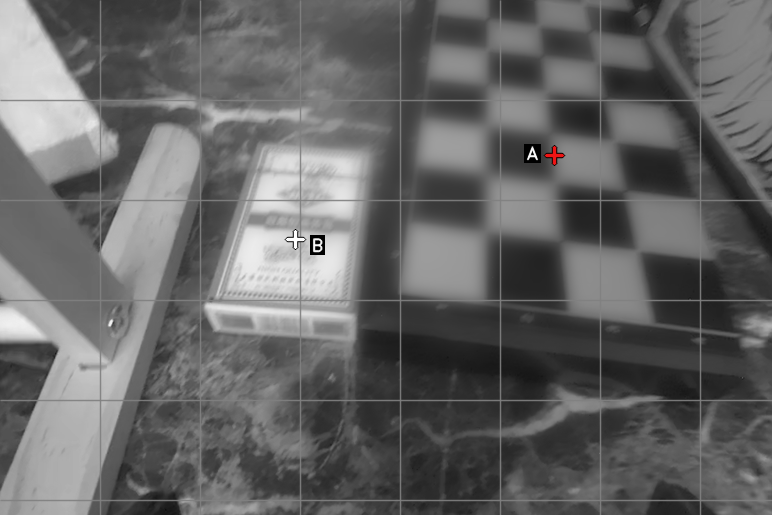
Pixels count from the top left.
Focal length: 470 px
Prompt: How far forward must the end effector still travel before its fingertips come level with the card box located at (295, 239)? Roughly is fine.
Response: 0.12 m

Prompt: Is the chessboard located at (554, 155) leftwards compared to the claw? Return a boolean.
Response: false

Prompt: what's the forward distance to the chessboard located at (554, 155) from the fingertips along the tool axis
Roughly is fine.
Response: 0.15 m

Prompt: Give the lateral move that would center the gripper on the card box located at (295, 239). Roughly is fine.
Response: left 0.05 m

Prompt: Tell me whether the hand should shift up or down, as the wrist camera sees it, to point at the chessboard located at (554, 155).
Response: up

